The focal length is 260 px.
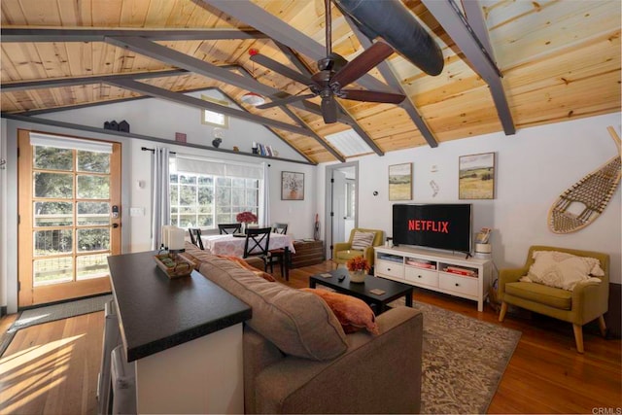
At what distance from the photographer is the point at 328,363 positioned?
1.01m

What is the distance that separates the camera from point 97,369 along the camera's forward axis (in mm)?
1991

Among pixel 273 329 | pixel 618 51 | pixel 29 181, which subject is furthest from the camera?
pixel 29 181

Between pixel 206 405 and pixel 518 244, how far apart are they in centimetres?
391

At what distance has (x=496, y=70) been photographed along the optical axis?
254 cm

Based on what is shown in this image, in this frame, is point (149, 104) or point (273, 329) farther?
point (149, 104)

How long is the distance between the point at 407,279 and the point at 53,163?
495 cm

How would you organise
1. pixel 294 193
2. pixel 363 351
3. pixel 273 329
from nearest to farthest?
1. pixel 273 329
2. pixel 363 351
3. pixel 294 193

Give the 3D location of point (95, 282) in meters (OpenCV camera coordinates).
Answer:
(-2.90, 1.01, 3.47)

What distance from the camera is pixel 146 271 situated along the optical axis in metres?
1.51

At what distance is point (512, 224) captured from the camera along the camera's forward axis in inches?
134

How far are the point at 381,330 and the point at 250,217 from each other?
3134mm

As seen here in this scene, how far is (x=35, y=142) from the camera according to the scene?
3.05 meters

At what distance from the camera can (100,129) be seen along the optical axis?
3.46m

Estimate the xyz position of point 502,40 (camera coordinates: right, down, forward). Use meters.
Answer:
(1.80, -1.56, 2.41)

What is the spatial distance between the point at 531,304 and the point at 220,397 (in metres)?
2.98

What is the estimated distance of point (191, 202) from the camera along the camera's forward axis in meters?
4.44

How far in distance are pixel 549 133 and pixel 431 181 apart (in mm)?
1481

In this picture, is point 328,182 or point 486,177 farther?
point 328,182

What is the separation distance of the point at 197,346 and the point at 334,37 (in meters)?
3.08

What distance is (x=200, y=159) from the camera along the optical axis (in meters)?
4.41

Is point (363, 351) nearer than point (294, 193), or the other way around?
point (363, 351)

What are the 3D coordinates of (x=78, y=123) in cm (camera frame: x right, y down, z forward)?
(-303, -109, 336)
